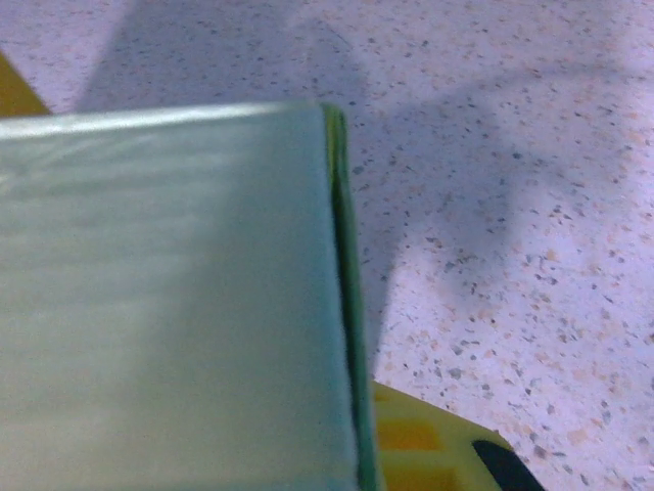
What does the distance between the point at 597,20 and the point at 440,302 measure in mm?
165

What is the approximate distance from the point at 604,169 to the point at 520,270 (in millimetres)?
56

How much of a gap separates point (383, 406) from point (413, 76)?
15.9 cm

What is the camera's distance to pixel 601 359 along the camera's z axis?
117 millimetres

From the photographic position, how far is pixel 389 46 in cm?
19.8

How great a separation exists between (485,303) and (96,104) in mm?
209

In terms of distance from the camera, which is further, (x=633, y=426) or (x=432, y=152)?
(x=432, y=152)

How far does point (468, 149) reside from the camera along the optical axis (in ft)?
0.528

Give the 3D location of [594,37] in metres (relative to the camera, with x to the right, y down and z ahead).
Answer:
(0.123, -0.098, 0.183)

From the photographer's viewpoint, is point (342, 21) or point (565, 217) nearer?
point (565, 217)

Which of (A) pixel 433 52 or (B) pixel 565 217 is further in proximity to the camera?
(A) pixel 433 52

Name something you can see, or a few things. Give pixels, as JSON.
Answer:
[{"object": "box", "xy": [174, 307]}]

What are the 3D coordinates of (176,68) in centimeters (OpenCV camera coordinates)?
(-8.1, -9.7, 21.2)

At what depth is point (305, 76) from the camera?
0.195 m

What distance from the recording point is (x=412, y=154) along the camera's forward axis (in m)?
0.163

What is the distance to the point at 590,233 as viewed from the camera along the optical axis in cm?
13.7

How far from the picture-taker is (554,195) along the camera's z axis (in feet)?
0.478

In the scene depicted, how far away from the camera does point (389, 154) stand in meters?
0.165
